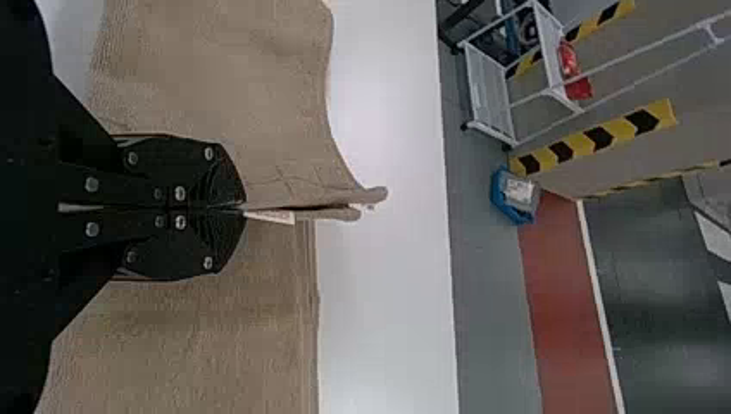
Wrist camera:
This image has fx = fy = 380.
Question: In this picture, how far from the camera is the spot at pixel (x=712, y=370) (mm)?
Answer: 3744 millimeters

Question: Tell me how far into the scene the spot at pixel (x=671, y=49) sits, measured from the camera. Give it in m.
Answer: 1.642 meters

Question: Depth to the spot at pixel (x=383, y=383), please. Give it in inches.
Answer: 13.4 inches

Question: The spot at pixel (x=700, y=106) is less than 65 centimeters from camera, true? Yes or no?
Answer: No

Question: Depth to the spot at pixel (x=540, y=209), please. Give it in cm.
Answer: 234.5 centimeters

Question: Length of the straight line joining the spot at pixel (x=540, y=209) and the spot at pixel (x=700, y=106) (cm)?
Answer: 95.4 centimeters

